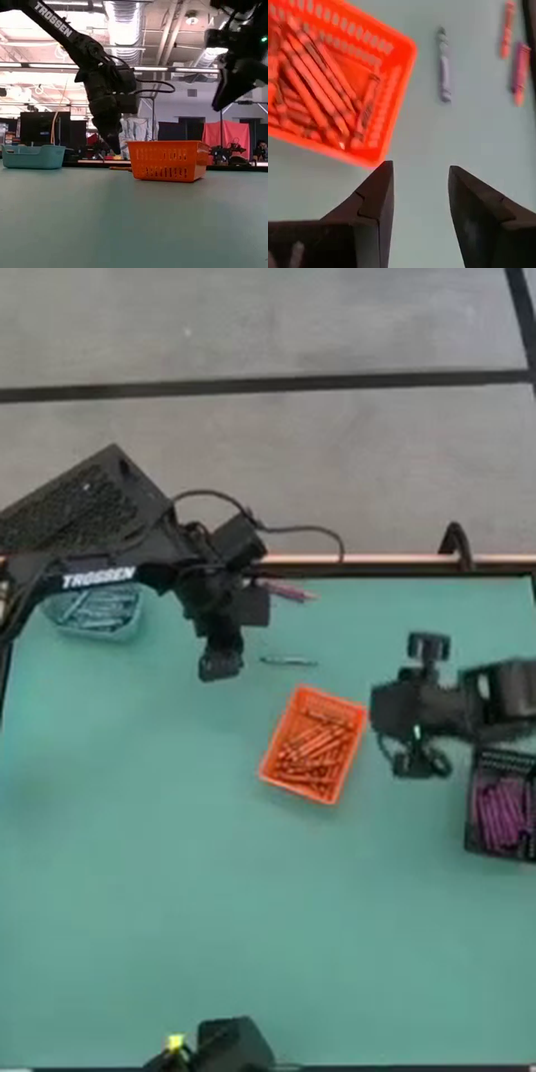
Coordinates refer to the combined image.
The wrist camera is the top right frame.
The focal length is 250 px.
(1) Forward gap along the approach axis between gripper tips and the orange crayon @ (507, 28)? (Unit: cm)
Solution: Looks like 30.5 cm.
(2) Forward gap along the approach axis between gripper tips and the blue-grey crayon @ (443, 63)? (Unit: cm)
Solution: Looks like 21.2 cm.
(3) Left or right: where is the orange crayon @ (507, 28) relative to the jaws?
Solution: Confirmed: right.
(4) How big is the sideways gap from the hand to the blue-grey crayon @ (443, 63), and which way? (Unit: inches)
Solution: 1.7 in right, approximately.
